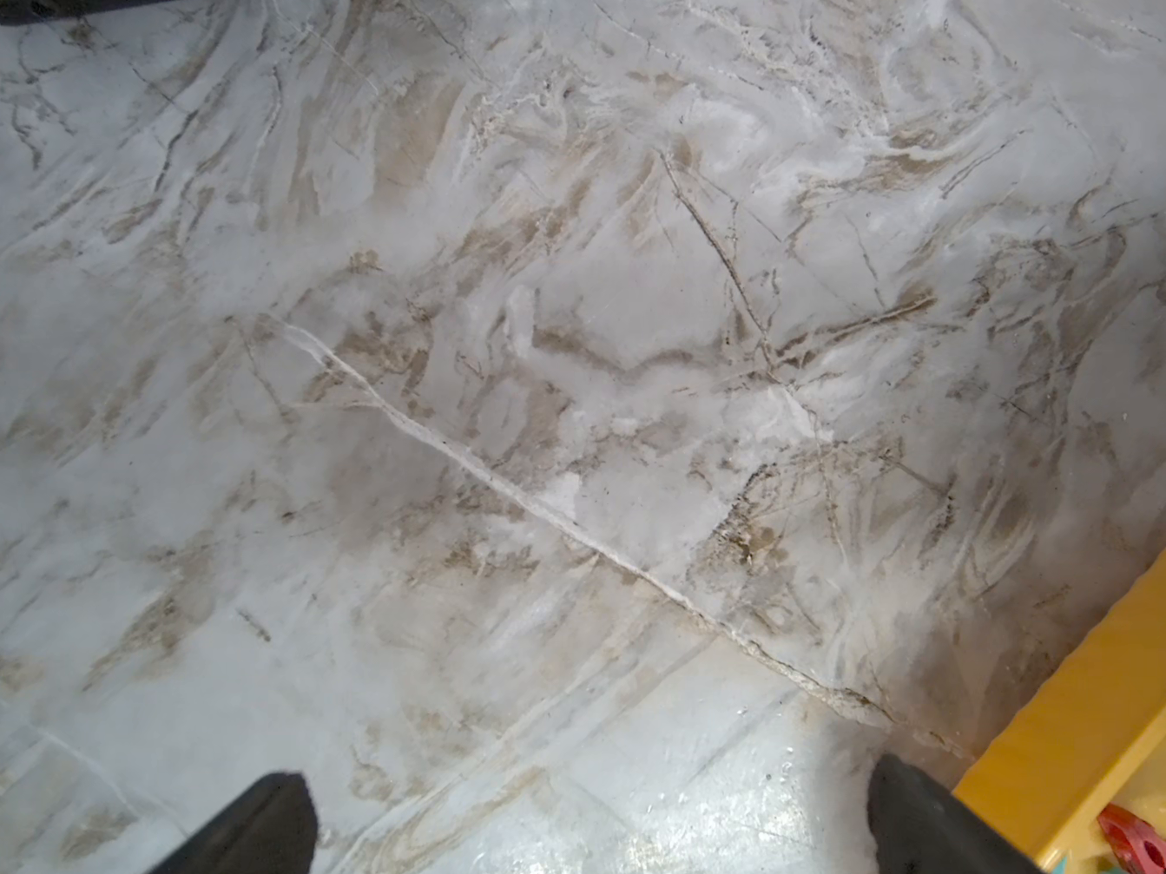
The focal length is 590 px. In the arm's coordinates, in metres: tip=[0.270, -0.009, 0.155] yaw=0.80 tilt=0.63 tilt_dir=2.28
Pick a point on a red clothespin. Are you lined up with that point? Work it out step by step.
Red clothespin: at (1142, 850)
Going straight down, the gripper lands at: (571, 659)
Error right in the image ≈ 0.224 m
Error up in the image ≈ -0.068 m
Image right, in the arm's axes = (cos(yaw), sin(yaw)) = (cos(0.80), sin(0.80)) = (0.697, 0.717)
Image up, in the arm's axes = (-sin(yaw), cos(yaw)) = (-0.717, 0.697)
Move = error right * image right + error up * image up = 0.224 * (0.697, 0.717) + (-0.068) * (-0.717, 0.697) = (0.205, 0.113) m
New position = tip + move = (0.270, -0.009) + (0.205, 0.113) = (0.475, 0.104) m
Length of the move = sqrt(0.205^2 + 0.113^2) = 0.234 m
Lined up (within 0.02 m)? 0.234 >= 0.02, so no
